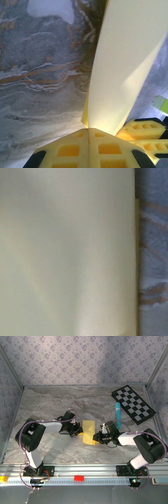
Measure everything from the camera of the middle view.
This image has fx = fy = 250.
In the actual world, the point at (x=63, y=227) is how far from the paper at pixel (x=54, y=242)? Report lengths in centimeters. Leave out the unit.
Answer:
0.8
Is the paper at pixel (x=54, y=242) at a shallower depth than the point at (x=118, y=174)?
Answer:
No
What distance is there between the point at (x=56, y=298) and the point at (x=131, y=301)? Report lengths in centimeters. Leave out the unit.
Answer:
3.8
Checking: how far is the point at (x=56, y=298) from my camera right now? Report lengths in centimeters. Leave out the unit.
Answer:
10.5
Which is nearest the camera out of the point at (x=146, y=190) and the point at (x=63, y=227)?
Answer:
point at (x=146, y=190)
